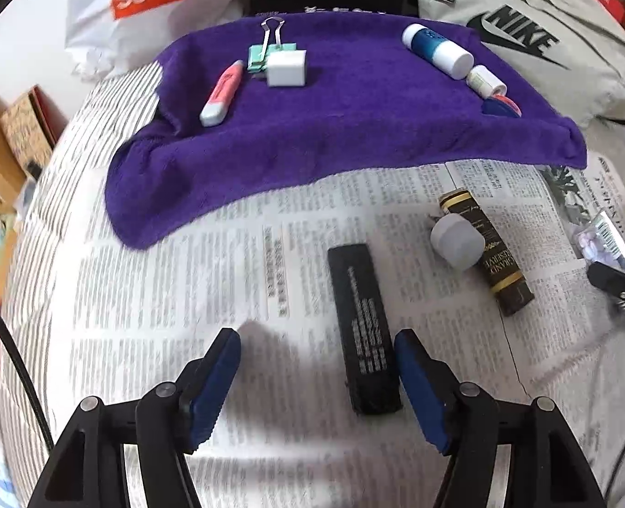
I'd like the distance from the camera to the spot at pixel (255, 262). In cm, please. 14.2 centimetres or so.
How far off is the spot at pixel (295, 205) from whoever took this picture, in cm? The camera is 15.6 centimetres from the spot at pixel (295, 205).
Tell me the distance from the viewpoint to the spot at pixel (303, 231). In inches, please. About 5.9 inches.
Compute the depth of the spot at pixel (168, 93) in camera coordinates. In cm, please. Close to 15.8 centimetres.
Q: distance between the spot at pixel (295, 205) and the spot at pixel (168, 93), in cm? Close to 12.8 centimetres.
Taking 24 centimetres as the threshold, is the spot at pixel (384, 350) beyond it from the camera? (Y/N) N
